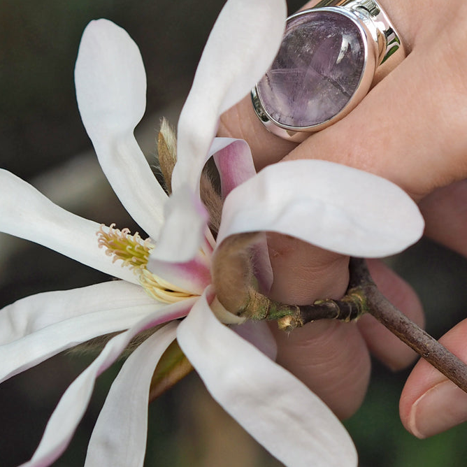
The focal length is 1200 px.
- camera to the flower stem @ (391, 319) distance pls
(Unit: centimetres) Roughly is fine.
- Maybe 17 cm.
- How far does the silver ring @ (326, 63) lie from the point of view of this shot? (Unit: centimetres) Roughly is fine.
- Approximately 17 cm.
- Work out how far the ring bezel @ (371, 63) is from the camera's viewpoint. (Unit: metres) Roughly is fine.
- Close to 0.17 m.
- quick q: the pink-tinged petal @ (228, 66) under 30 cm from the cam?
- Yes.
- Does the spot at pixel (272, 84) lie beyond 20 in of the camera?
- No.
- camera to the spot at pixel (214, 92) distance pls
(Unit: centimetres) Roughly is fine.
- Estimated at 15 cm.
